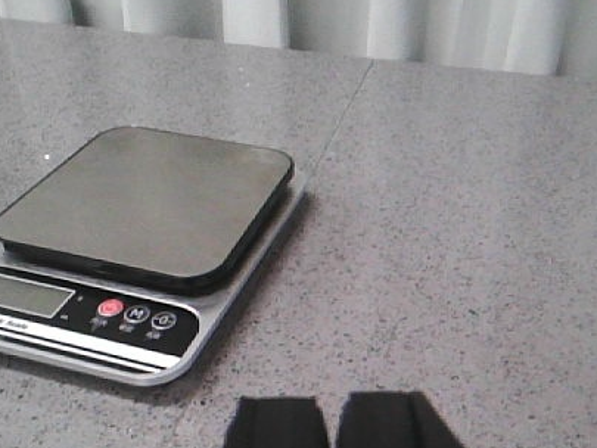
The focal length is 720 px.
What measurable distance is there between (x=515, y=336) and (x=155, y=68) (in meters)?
0.446

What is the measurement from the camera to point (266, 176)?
443 mm

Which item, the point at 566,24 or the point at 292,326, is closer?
the point at 292,326

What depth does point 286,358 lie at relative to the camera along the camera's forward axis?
36.2cm

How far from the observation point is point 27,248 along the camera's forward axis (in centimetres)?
38.9

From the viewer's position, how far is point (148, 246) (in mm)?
385

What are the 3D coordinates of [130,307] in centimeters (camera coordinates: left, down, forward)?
(8.4, 4.2, 36.4)

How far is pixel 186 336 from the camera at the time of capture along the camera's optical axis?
347mm

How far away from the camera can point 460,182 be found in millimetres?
509

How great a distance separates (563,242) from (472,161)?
11.2cm

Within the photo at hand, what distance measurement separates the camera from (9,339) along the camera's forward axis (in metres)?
0.349

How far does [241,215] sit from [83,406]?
131 millimetres

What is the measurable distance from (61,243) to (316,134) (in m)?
0.246

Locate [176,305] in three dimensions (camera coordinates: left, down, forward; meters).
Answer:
(0.061, 0.041, 0.365)

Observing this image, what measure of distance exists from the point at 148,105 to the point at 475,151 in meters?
0.274

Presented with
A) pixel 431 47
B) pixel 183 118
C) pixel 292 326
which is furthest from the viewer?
pixel 431 47

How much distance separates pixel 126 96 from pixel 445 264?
341 millimetres

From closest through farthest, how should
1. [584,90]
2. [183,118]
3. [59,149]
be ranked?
[59,149] < [183,118] < [584,90]

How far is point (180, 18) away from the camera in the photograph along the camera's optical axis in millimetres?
801

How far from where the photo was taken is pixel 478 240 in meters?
0.448

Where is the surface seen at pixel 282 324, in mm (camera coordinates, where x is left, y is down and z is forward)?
(9, 54, 383)

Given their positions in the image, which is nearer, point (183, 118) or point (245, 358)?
point (245, 358)

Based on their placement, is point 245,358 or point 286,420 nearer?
point 286,420
